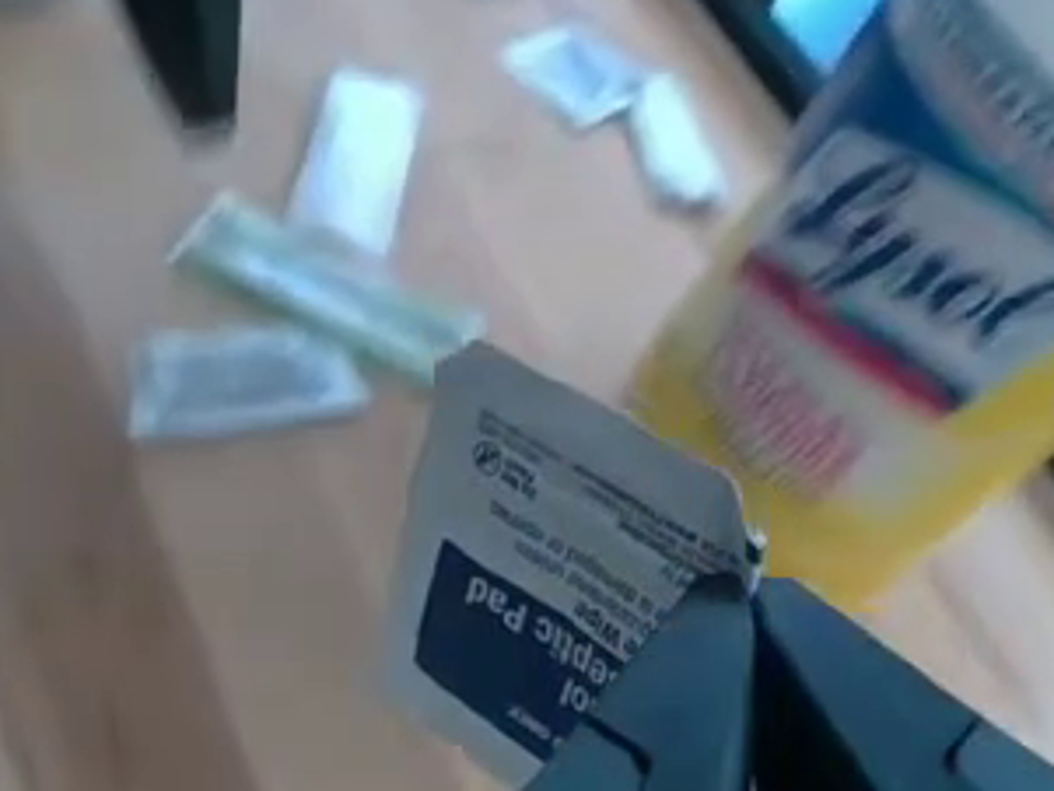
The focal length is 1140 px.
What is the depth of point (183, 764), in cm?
24.8
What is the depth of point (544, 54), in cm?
47.3
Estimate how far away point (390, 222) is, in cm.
37.5
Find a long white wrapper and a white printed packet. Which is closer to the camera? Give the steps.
Long white wrapper: at (344, 197), depth ≈ 37.2 cm
White printed packet: at (572, 523), depth ≈ 11.7 cm
Comparison: 11.7 < 37.2
Closer to the camera: white printed packet
